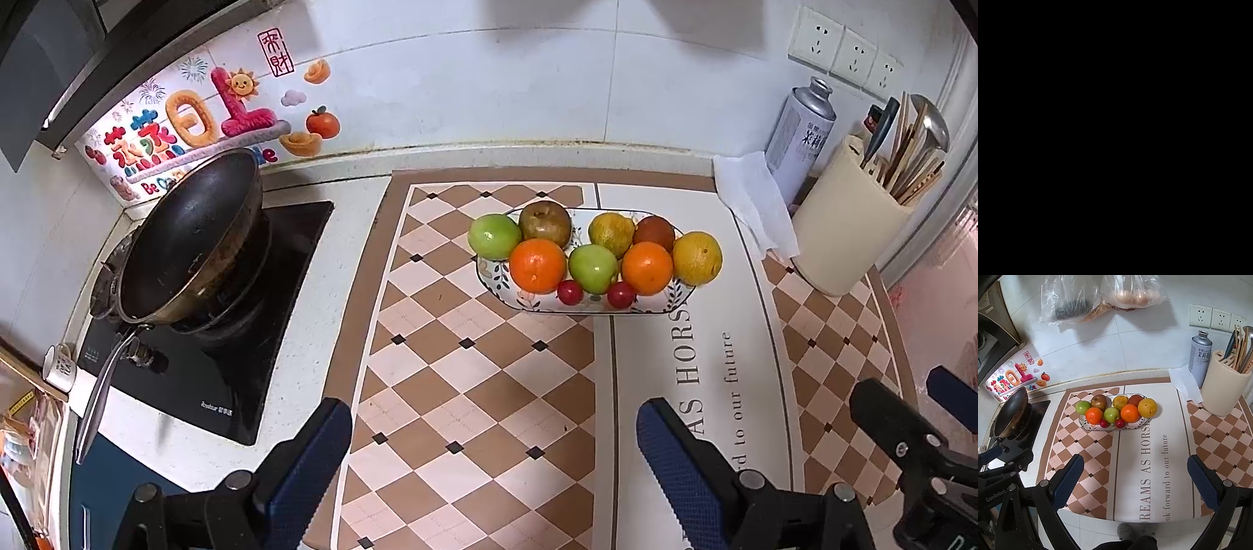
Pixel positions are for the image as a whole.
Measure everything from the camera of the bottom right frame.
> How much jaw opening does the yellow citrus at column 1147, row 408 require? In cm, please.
6.1 cm
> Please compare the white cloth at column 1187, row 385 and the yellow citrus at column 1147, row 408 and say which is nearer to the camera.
The yellow citrus
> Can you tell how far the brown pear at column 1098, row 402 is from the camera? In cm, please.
45.8 cm
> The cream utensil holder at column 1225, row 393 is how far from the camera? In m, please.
0.337 m
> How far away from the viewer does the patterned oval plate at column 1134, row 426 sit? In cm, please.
43.2 cm
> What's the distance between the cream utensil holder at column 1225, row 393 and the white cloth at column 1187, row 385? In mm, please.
175 mm
